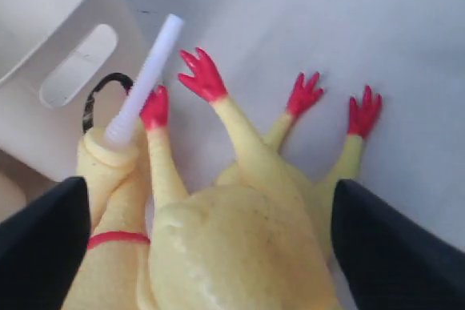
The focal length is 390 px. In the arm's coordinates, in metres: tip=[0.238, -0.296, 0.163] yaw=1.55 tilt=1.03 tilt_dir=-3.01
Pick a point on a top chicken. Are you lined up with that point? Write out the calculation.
Top chicken: pixel (241, 214)
Spot straight below the gripper: (240, 252)
Gap right in the picture ~ 0.001 m
Gap up in the picture ~ 0.016 m
Picture right, in the arm's axes = (cos(yaw), sin(yaw)) = (cos(1.55), sin(1.55)) = (0.021, 1.000)
Picture up, in the arm's axes = (-sin(yaw), cos(yaw)) = (-1.000, 0.021)
Move = gap right * picture right + gap up * picture up = 0.001 * (0.021, 1.000) + 0.016 * (-1.000, 0.021) = (-0.016, 0.001) m
New position = tip + move = (0.238, -0.296) + (-0.016, 0.001) = (0.222, -0.295) m
Length of the move = sqrt((-0.016)**2 + 0.001**2) = 0.016 m
Lined up (within 0.02 m)? 0.016 < 0.02, so yes
